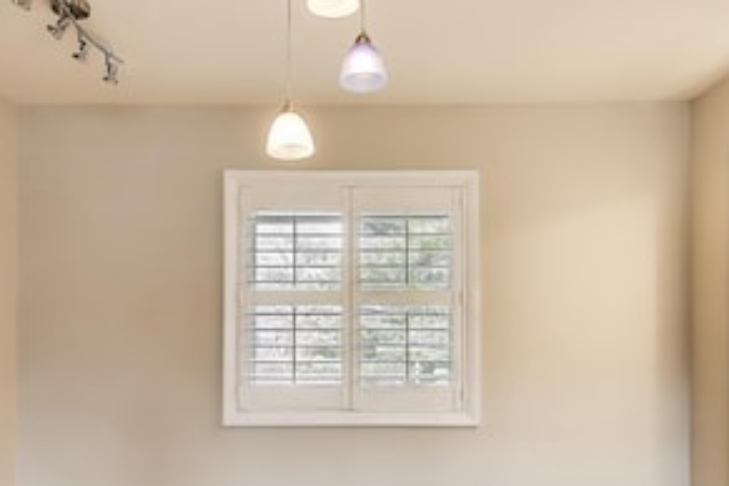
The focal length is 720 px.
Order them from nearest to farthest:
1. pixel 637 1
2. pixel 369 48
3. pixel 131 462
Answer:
1. pixel 369 48
2. pixel 637 1
3. pixel 131 462

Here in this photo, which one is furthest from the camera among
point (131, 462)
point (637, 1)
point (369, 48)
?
point (131, 462)

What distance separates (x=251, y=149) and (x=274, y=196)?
289mm

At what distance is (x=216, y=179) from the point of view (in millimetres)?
3951

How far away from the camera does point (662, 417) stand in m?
3.77

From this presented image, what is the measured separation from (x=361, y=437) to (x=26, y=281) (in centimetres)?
199

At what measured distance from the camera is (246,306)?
151 inches

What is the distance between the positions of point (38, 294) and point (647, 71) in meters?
3.28

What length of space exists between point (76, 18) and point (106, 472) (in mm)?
2257

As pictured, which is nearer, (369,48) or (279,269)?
(369,48)

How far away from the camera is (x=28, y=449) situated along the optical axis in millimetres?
3727

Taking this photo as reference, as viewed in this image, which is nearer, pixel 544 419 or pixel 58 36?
pixel 58 36

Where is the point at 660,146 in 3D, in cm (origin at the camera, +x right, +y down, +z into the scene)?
(157, -49, 395)

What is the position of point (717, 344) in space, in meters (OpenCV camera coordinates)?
(1.73, 0.51, 3.53)

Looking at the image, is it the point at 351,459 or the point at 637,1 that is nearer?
the point at 637,1

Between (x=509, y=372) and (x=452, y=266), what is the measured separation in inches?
25.2

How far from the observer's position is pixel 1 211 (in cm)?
373

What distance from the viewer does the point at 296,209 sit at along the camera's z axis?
3918mm

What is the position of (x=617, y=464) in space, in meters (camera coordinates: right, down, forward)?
(1.35, 1.19, 3.73)

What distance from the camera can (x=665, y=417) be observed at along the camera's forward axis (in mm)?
3768

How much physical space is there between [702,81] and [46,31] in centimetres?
301

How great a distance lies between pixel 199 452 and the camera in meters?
3.73

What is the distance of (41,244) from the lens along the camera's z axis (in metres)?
3.89
